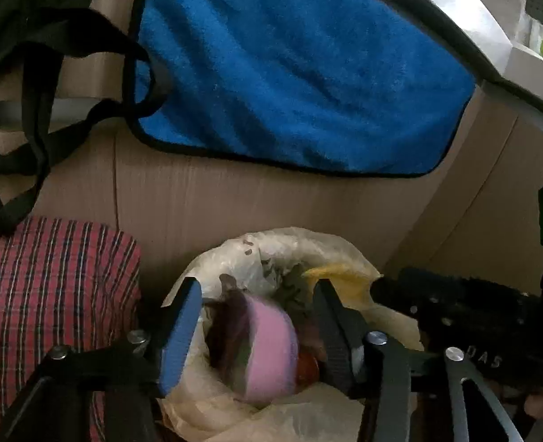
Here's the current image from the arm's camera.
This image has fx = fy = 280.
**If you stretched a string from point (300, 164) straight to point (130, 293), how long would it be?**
20.2cm

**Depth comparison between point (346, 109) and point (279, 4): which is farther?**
Point (346, 109)

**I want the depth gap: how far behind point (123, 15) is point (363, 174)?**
15.4cm

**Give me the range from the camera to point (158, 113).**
17.1cm

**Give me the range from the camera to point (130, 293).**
23.8cm

